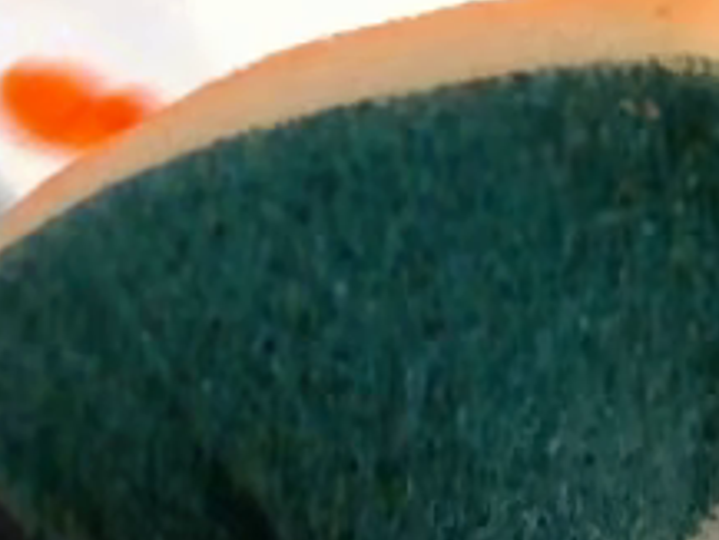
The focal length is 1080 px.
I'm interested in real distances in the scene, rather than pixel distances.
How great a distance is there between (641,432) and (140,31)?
0.206m

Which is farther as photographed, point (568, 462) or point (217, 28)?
point (217, 28)

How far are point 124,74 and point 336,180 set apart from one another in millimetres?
194

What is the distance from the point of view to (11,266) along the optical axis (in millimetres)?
73

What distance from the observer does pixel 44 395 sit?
73 millimetres

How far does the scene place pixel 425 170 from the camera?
2.63 inches

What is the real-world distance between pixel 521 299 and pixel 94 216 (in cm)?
2.7

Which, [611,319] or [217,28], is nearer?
[611,319]

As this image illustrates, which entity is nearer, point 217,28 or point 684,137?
point 684,137

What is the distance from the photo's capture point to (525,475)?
70mm

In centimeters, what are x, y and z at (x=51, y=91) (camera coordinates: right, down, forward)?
(-6.5, -3.9, 24.6)

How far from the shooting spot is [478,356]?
0.069m

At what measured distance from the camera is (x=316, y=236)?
0.225 feet

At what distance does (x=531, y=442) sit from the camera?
2.73 inches

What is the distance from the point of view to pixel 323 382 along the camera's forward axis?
2.77 inches

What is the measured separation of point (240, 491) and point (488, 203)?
26 millimetres

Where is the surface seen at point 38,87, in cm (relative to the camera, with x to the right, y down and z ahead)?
(-6.8, -3.9, 24.6)

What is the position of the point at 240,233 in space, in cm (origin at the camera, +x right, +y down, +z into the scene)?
(-0.7, -0.2, 6.9)

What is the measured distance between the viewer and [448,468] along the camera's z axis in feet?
0.231

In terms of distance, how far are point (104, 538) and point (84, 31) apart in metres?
0.193
